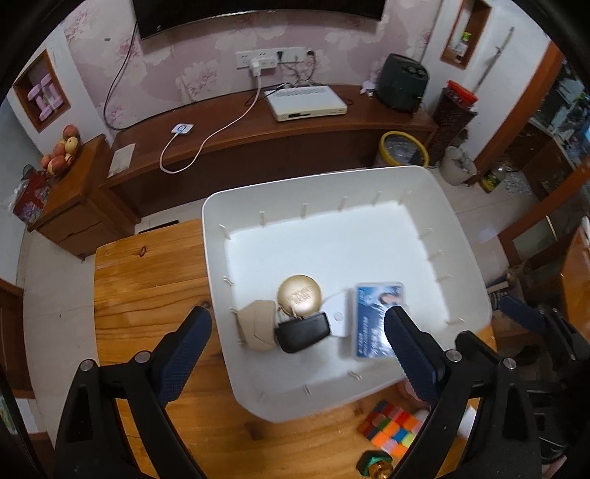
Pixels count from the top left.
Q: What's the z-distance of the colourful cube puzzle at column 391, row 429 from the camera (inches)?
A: The z-distance from the camera to the colourful cube puzzle at column 391, row 429 is 7 in.
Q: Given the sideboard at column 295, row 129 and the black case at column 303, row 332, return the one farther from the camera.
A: Of the sideboard at column 295, row 129 and the black case at column 303, row 332, the more distant from the viewpoint is the sideboard.
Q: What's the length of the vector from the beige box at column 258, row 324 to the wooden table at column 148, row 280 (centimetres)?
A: The direct distance between the beige box at column 258, row 324 and the wooden table at column 148, row 280 works out to 17 cm.
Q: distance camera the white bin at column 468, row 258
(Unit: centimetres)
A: In this image, the depth of the white bin at column 468, row 258 is roughly 22 cm.
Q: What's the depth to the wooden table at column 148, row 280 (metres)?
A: The distance between the lens and the wooden table at column 148, row 280 is 0.26 m.
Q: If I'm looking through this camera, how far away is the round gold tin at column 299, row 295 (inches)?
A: The camera is separated from the round gold tin at column 299, row 295 by 10 in.
